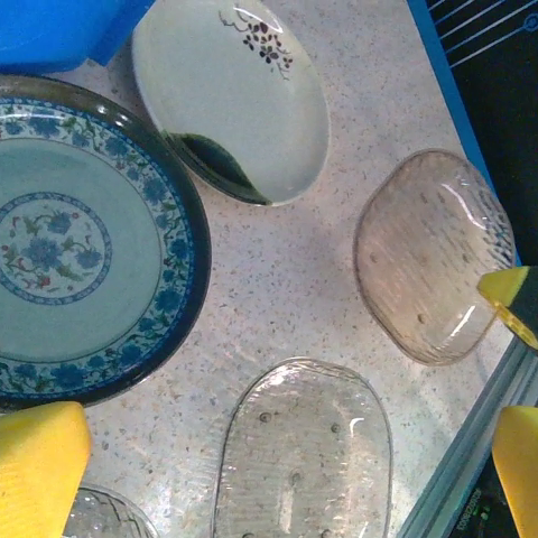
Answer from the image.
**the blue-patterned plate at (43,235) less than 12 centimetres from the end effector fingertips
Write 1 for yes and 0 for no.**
0

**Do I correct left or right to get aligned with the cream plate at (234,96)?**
left

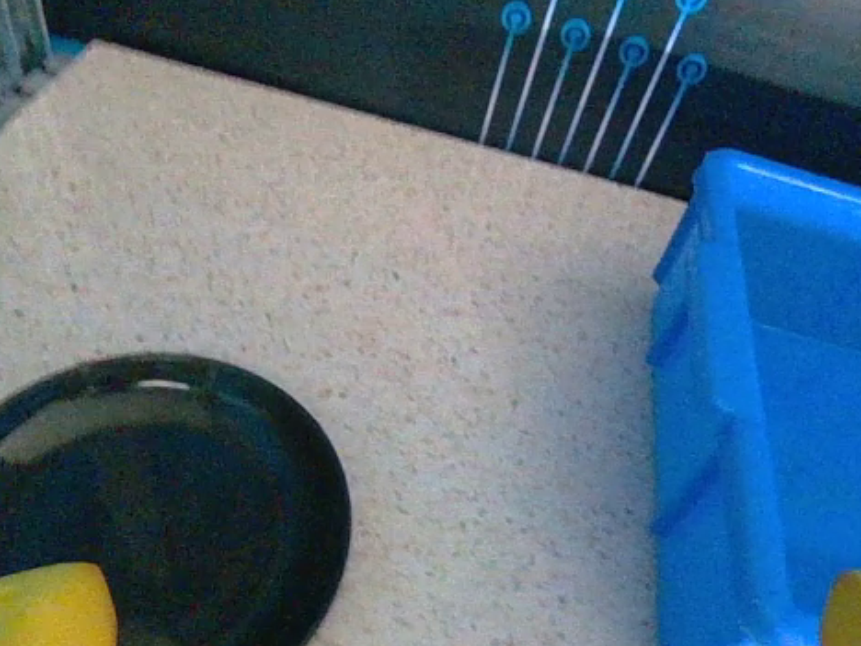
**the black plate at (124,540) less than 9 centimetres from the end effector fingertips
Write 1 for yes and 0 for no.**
0

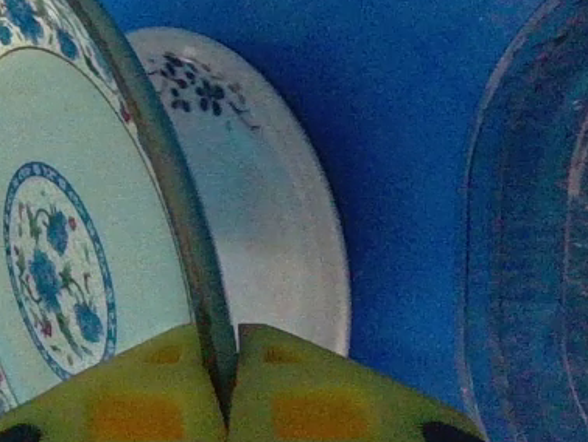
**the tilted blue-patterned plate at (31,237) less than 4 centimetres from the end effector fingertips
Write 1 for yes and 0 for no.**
0

